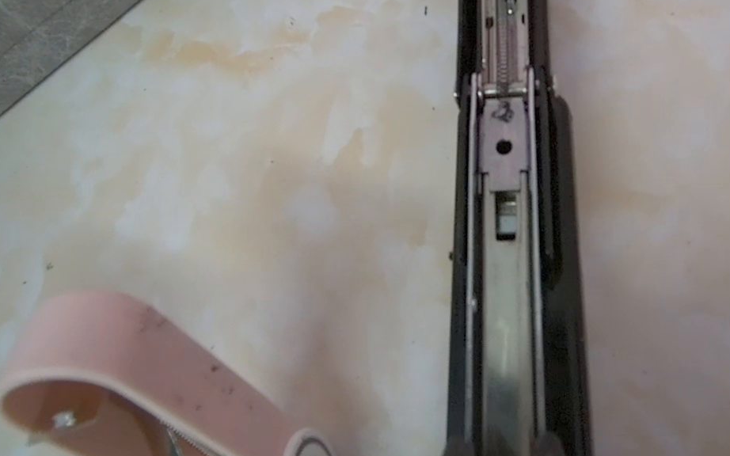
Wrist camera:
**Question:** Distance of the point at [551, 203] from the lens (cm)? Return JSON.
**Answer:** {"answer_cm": 11.5}

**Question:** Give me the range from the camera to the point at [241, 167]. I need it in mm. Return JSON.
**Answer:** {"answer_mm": 181}

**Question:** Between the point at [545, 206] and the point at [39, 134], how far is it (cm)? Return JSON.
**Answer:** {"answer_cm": 18.3}

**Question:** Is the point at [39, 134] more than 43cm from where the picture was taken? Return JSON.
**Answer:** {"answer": false}

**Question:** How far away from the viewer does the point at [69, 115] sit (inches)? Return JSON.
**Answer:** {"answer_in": 8.4}

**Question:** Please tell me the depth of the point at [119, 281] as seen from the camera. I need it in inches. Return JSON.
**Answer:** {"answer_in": 7.5}

